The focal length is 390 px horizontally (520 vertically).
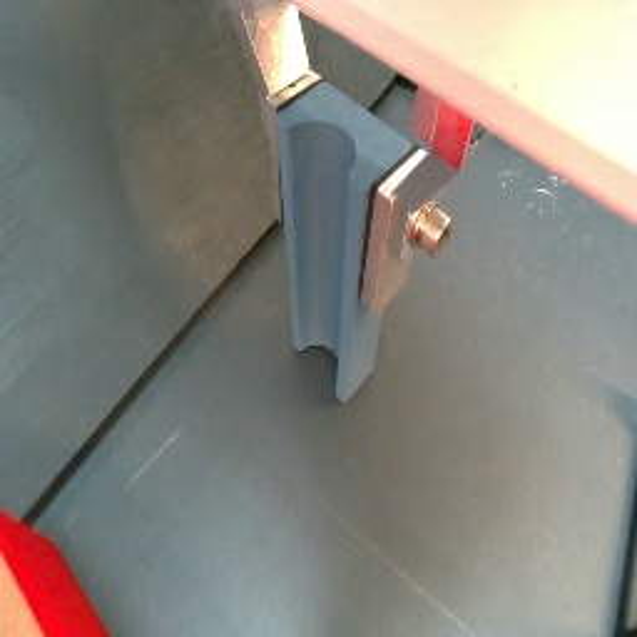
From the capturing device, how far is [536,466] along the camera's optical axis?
170mm

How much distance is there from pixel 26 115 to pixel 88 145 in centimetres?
2.5

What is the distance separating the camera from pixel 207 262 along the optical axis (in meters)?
0.22

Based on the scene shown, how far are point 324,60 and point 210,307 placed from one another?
156mm

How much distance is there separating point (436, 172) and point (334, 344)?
0.327ft

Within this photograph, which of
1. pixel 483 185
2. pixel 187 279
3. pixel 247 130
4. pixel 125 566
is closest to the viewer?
pixel 125 566

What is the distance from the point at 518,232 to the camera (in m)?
0.24

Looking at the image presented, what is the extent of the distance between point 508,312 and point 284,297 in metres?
0.12

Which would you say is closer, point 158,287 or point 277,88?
point 277,88

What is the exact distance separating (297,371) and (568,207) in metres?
0.19

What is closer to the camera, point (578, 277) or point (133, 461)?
point (133, 461)

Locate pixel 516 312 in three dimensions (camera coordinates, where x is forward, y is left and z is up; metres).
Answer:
(0.210, -0.111, 0.004)

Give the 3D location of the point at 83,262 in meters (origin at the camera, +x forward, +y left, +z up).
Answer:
(0.182, 0.107, 0.021)

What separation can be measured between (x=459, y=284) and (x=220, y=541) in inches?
6.30

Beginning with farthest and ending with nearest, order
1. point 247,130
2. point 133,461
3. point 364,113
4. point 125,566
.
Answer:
point 247,130 → point 133,461 → point 125,566 → point 364,113

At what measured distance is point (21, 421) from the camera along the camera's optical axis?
16.5 centimetres

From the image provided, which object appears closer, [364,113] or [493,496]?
[364,113]

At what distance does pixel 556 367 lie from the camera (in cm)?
19.3

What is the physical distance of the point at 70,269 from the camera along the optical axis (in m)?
0.18

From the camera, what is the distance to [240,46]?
23.4 cm

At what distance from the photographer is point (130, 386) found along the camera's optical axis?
0.626ft

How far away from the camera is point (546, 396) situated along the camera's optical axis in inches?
7.31

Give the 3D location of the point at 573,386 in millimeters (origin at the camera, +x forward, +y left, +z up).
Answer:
(187, -127, -24)
